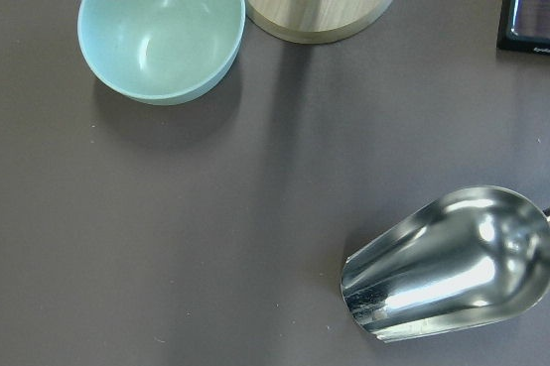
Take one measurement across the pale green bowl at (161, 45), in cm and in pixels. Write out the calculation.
Real size ≈ 12.5 cm
Edge pixels: (81, 52), (237, 52)
Size in pixels = 237 - 81 = 156 px
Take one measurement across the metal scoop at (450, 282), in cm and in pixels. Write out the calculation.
Real size ≈ 9.7 cm
Edge pixels: (434, 202), (460, 329)
Size in pixels = √((460 - 434)² + (329 - 202)²) = 130 px
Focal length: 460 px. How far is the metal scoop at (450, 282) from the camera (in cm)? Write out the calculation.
Depth = focal length × real size / size in pixels = 460 × 9.7 / 130 = 34.3 cm
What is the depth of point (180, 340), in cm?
38.2
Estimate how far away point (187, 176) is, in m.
0.400
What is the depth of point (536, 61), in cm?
37.8
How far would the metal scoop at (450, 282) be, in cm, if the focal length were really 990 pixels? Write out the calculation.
Depth = focal length × real size / size in pixels = 990 × 9.7 / 130 = 73.9 cm
